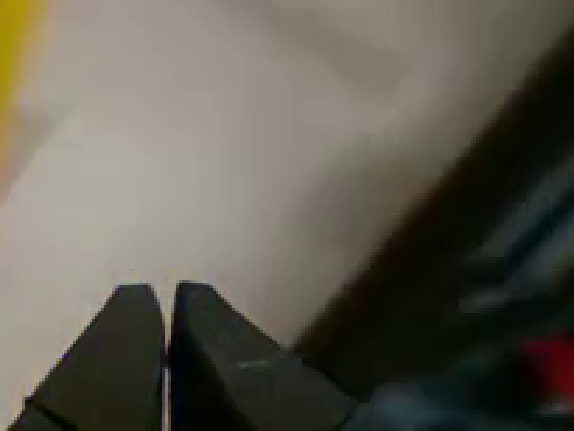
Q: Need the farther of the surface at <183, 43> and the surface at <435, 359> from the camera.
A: surface at <435, 359>
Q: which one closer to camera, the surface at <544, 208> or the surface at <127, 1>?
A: surface at <127, 1>
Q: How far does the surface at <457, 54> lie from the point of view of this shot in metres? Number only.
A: 0.192
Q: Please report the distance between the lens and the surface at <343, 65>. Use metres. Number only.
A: 0.182
